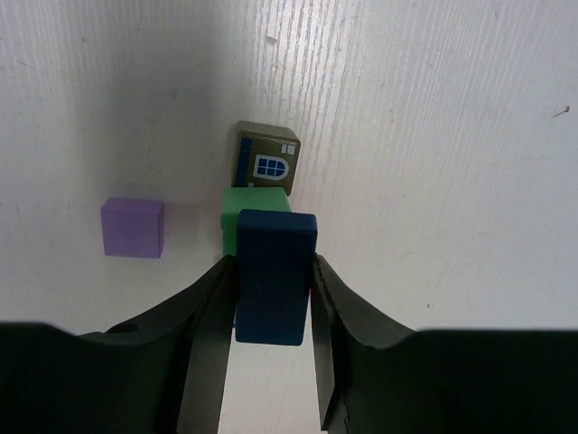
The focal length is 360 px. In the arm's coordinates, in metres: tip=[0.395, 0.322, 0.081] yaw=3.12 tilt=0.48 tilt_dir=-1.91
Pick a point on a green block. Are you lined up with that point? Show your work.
Green block: at (249, 199)
Spot straight below the gripper: (274, 261)
Gap right in the picture: about -0.008 m
Gap up in the picture: about 0.020 m
Picture right, in the arm's axes = (cos(yaw), sin(yaw)) = (cos(3.12), sin(3.12)) = (-1.000, 0.022)
Picture up, in the arm's axes = (-sin(yaw), cos(yaw)) = (-0.022, -1.000)
Move = gap right * picture right + gap up * picture up = -0.008 * (-1.000, 0.022) + 0.020 * (-0.022, -1.000) = (0.008, -0.020) m
Target = tip + move = (0.395, 0.322) + (0.008, -0.020) = (0.403, 0.302) m
Length of the move = sqrt(0.008^2 + (-0.020)^2) = 0.022 m
Lined up (within 0.02 m)? 0.022 >= 0.02, so no
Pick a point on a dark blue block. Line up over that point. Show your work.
Dark blue block: at (273, 281)
Spot straight below the gripper: (274, 261)
Gap right in the picture: about -0.002 m
Gap up in the picture: about -0.003 m
Picture right, in the arm's axes = (cos(yaw), sin(yaw)) = (cos(3.12), sin(3.12)) = (-1.000, 0.022)
Picture up, in the arm's axes = (-sin(yaw), cos(yaw)) = (-0.022, -1.000)
Move = gap right * picture right + gap up * picture up = -0.002 * (-1.000, 0.022) + (-0.003) * (-0.022, -1.000) = (0.002, 0.003) m
Target = tip + move = (0.395, 0.322) + (0.002, 0.003) = (0.397, 0.325) m
Length of the move = sqrt(0.002^2 + 0.003^2) = 0.004 m
Lined up before moving (within 0.02 m)? 0.004 < 0.02, so yes
